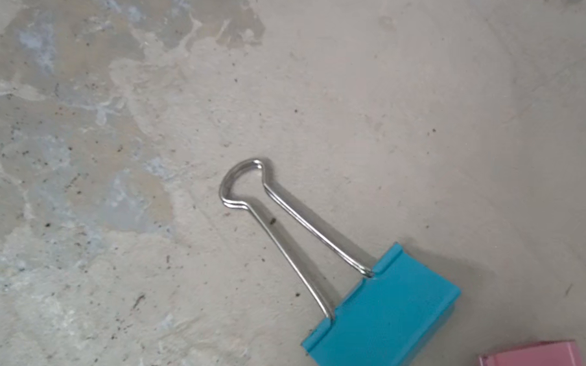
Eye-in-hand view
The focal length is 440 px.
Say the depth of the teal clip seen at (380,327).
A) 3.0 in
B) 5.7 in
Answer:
B
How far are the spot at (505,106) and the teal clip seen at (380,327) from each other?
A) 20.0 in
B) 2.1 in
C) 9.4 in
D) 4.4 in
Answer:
D
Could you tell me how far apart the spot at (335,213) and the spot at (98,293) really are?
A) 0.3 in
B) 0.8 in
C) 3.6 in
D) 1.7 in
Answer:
C
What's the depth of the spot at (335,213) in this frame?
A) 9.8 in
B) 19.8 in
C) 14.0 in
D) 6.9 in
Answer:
D
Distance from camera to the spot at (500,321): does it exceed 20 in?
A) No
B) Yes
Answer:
A
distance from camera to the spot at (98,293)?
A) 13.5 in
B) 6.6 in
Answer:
B
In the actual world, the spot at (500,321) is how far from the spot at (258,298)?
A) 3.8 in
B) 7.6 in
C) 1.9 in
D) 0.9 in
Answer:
A
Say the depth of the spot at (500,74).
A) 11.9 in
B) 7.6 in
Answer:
B
